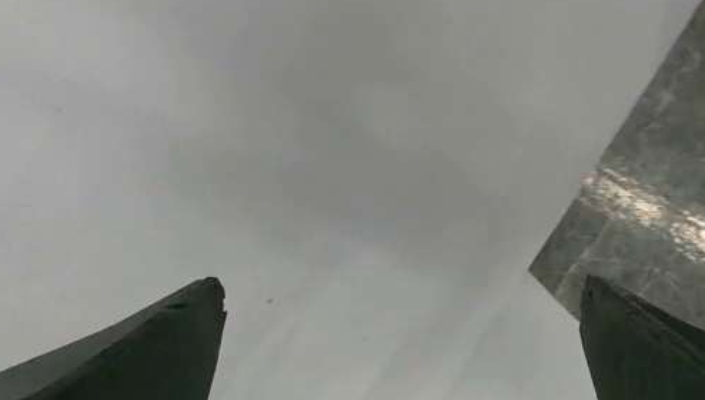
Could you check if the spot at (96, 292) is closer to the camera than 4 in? no
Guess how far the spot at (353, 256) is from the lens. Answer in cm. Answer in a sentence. Measured from the camera, the spot at (353, 256) is 20.5 cm away.
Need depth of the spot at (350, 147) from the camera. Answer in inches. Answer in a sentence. The spot at (350, 147) has a depth from the camera of 7.9 in.
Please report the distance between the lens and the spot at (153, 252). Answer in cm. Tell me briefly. The spot at (153, 252) is at a depth of 21.6 cm.
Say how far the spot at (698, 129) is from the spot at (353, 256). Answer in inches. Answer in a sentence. The vector from the spot at (698, 129) to the spot at (353, 256) has a length of 4.6 in.
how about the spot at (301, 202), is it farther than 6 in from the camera yes
